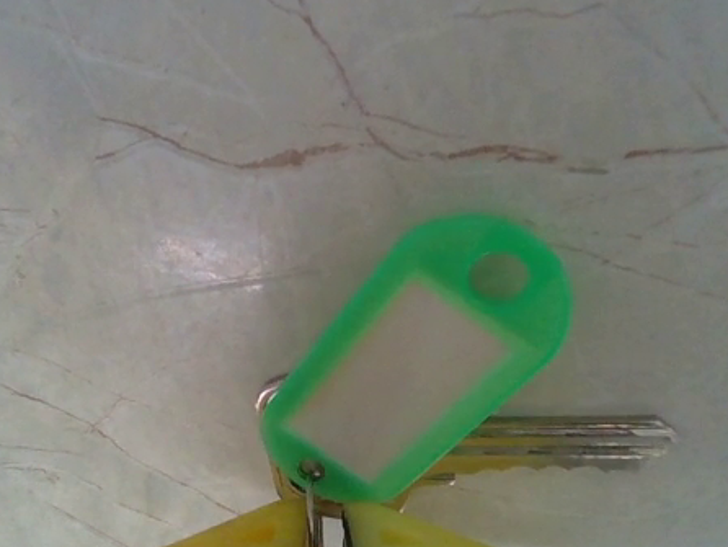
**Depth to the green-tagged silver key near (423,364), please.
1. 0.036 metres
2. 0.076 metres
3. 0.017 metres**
2

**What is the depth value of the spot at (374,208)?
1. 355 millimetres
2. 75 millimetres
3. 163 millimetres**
2

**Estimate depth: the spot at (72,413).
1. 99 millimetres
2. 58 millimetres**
1

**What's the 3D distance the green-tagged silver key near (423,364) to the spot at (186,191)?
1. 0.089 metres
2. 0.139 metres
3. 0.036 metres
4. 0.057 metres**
3

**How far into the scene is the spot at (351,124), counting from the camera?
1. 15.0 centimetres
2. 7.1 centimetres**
2

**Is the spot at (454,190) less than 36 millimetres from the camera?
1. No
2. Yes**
1

